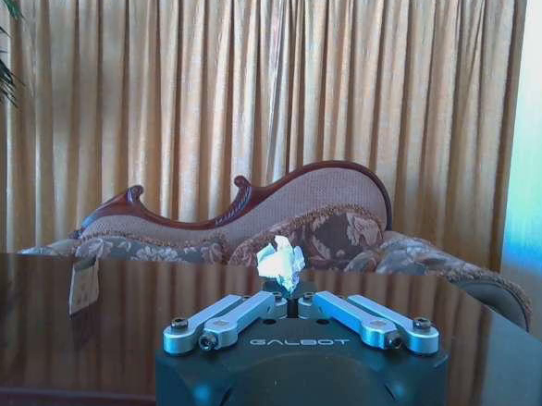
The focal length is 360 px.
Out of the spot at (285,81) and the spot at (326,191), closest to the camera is the spot at (326,191).
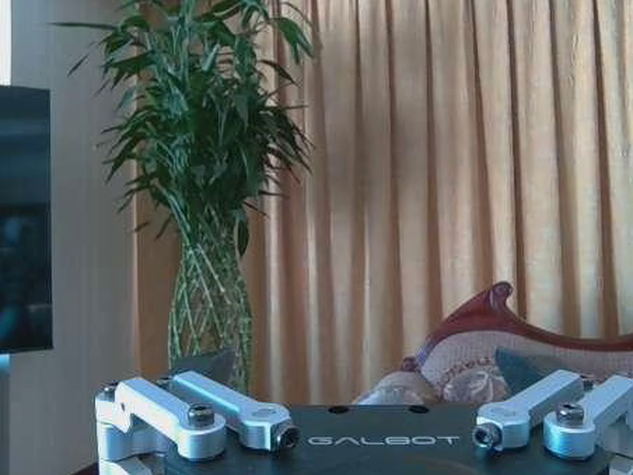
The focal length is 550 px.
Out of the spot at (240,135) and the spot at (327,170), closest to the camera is the spot at (240,135).
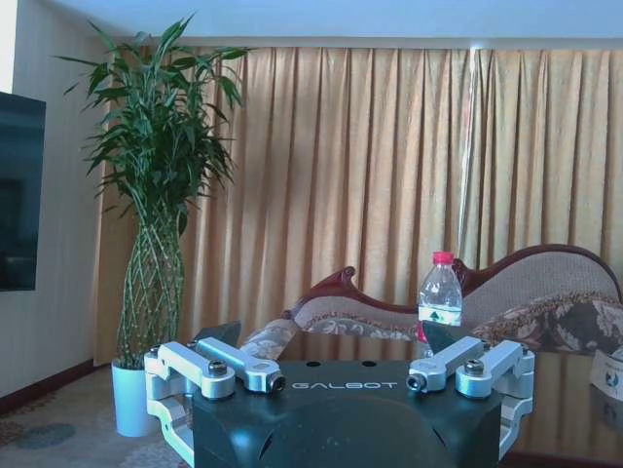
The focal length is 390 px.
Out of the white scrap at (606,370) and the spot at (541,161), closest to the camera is the white scrap at (606,370).
